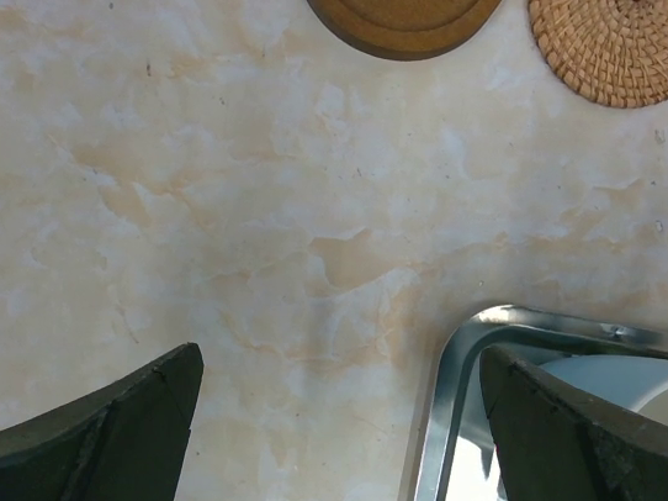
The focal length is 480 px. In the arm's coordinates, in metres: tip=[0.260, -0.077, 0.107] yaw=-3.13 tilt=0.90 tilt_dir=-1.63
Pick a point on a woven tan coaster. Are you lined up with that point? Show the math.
Woven tan coaster: at (623, 52)
Spot straight below the gripper: (327, 340)
Offset right in the picture ≈ 0.152 m
Offset up in the picture ≈ 0.145 m
Picture right, in the arm's axes = (cos(yaw), sin(yaw)) = (cos(-3.13), sin(-3.13)) = (-1.000, -0.012)
Picture up, in the arm's axes = (-sin(yaw), cos(yaw)) = (0.012, -1.000)
Move = offset right * picture right + offset up * picture up = 0.152 * (-1.000, -0.012) + 0.145 * (0.012, -1.000) = (-0.150, -0.147) m
Target = tip + move = (0.260, -0.077) + (-0.150, -0.147) = (0.110, -0.224) m
Distance to move = sqrt((-0.150)^2 + (-0.147)^2) = 0.210 m
Lined up (within 0.02 m)? 0.210 >= 0.02, so no
